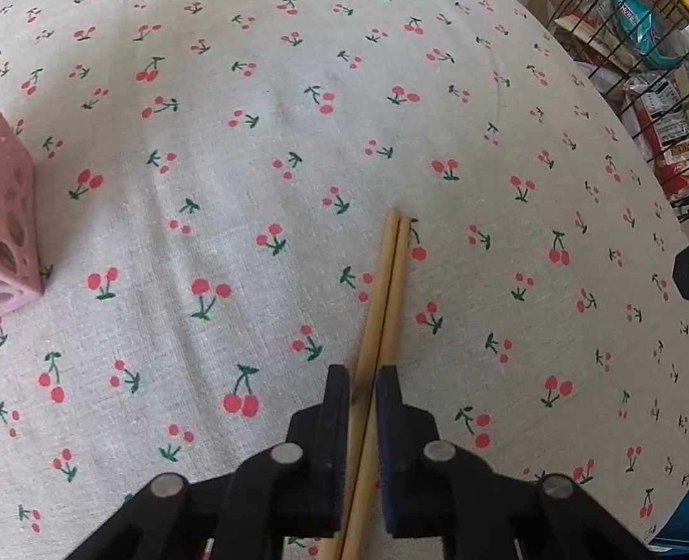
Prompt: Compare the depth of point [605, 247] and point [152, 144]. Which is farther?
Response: Point [605, 247]

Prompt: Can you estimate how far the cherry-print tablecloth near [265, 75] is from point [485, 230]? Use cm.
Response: Approximately 12.3 cm

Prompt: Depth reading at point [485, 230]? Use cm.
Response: Approximately 16.0 cm

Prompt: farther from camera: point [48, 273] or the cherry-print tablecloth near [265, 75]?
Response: The cherry-print tablecloth near [265, 75]

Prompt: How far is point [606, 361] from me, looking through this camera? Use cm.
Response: Approximately 15.1 cm

